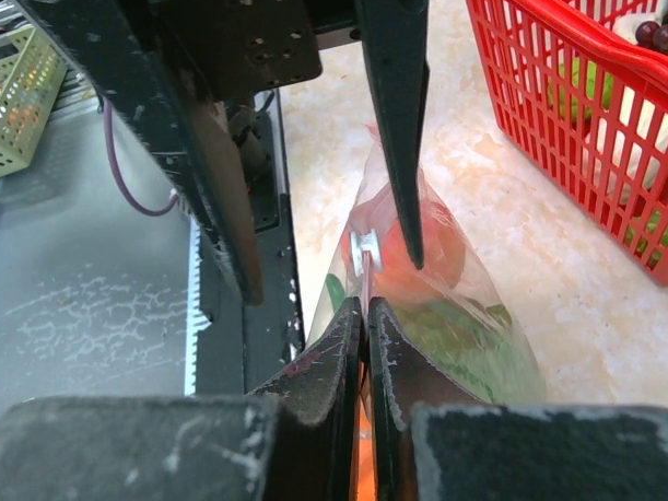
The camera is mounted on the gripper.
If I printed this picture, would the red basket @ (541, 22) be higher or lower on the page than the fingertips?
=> higher
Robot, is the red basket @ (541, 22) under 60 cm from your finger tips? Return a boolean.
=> true
